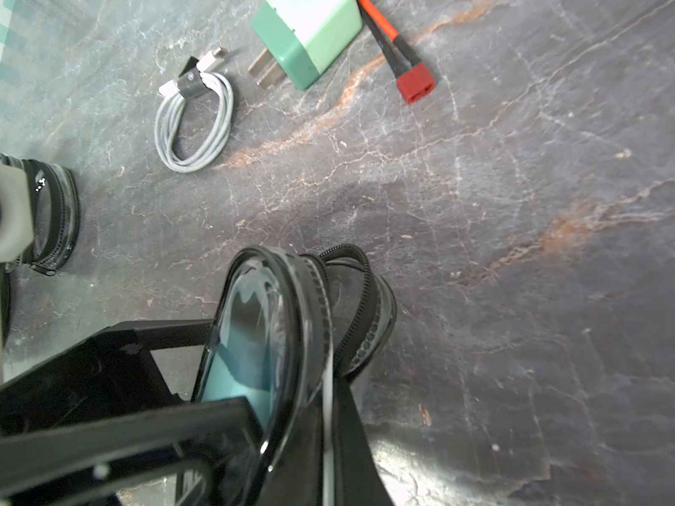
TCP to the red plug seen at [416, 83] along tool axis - 3.2 in.
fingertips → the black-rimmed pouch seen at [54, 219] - 10.9 in.
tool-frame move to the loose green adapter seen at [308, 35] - Left 0.3 in, up 4.4 in, forward 4.0 in.
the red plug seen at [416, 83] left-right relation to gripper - Right.
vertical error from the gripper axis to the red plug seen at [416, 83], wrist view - Up 3.6 in.
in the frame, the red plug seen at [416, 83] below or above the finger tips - Above.
